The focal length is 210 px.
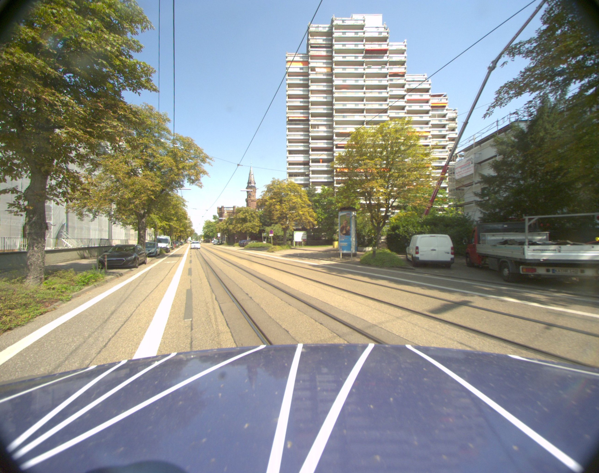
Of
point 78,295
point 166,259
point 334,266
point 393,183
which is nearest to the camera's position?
point 78,295

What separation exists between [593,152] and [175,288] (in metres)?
14.5

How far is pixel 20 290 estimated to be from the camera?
5.72 m

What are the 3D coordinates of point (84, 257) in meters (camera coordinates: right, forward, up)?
(-18.00, 17.48, -1.57)

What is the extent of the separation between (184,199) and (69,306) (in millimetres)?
45553

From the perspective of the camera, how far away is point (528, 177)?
437 inches

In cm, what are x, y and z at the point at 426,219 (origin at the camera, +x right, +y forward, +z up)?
(1185, 1986, 185)

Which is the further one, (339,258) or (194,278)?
(339,258)

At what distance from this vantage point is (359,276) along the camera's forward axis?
868 centimetres

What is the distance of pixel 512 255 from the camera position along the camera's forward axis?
6.87m

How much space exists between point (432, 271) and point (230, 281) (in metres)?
9.24

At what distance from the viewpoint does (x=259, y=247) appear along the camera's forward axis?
40.9 m

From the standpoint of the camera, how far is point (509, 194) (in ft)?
37.3

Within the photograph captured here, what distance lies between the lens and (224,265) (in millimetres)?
13651

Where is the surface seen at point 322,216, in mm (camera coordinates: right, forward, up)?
(4021, 39306, 4147)

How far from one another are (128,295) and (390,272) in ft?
33.5

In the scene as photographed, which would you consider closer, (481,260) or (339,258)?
(481,260)

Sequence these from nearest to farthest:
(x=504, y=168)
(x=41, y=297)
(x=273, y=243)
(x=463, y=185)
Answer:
(x=41, y=297), (x=504, y=168), (x=463, y=185), (x=273, y=243)

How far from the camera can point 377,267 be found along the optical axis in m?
11.8

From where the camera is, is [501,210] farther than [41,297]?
Yes

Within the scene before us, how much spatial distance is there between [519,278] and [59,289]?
14.9m

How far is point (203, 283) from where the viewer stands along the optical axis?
26.6 feet

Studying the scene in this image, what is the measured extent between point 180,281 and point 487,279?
475 inches
